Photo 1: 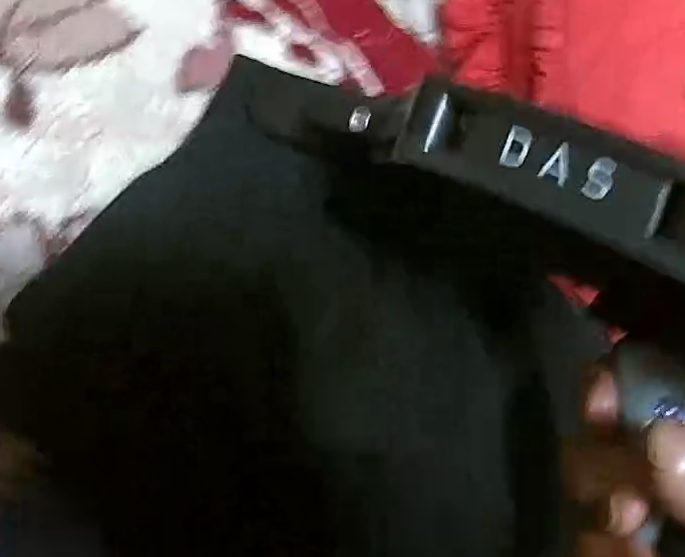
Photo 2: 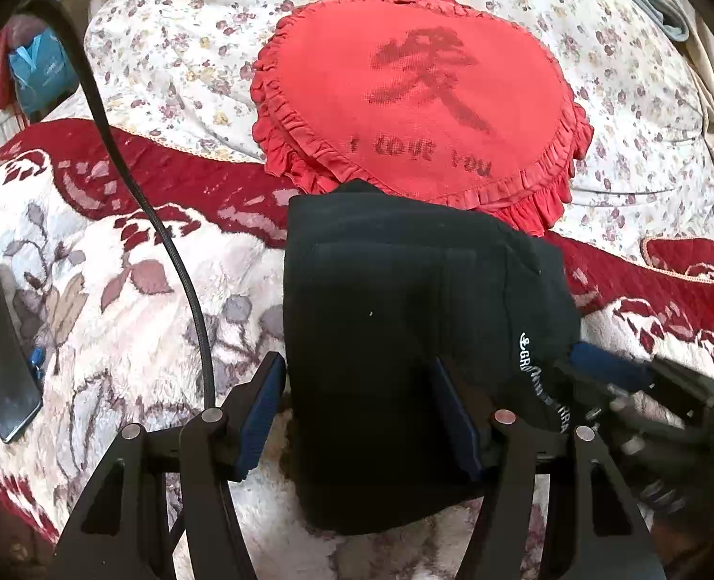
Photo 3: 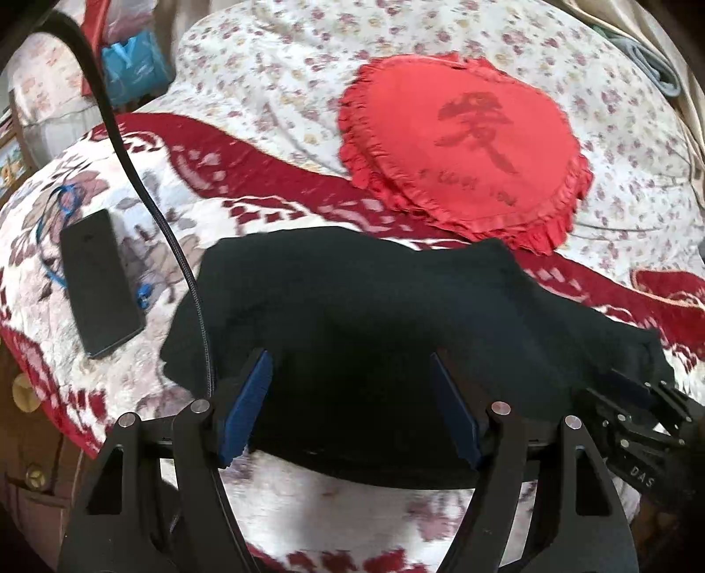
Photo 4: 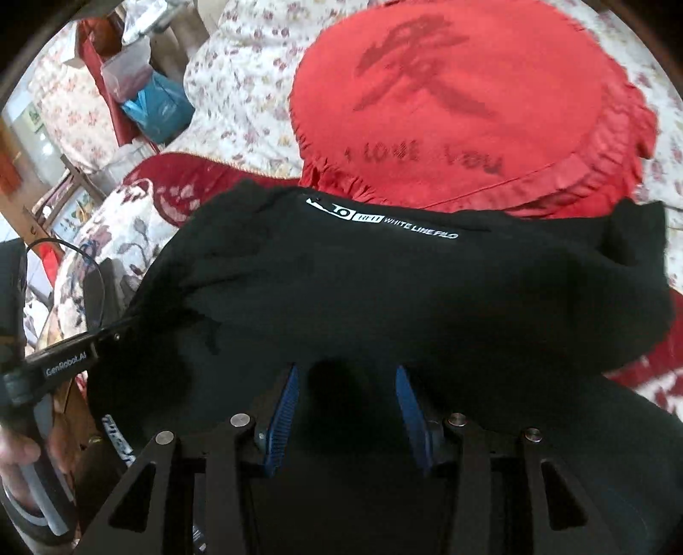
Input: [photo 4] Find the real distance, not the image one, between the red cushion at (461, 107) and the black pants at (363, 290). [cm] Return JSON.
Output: {"answer_cm": 15.5}
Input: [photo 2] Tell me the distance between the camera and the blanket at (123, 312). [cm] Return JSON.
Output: {"answer_cm": 16.7}
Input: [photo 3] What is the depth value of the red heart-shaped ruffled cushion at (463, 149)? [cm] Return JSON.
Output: {"answer_cm": 29.2}
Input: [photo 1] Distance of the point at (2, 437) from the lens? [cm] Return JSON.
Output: {"answer_cm": 10.9}
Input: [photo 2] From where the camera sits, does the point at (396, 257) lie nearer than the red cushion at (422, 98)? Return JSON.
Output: {"answer": true}
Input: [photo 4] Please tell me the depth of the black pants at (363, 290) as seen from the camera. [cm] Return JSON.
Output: {"answer_cm": 14.5}
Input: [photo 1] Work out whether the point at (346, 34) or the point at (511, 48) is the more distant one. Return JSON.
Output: {"answer": "point at (511, 48)"}
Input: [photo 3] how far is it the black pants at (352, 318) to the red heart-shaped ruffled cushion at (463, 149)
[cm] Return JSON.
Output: {"answer_cm": 26.8}
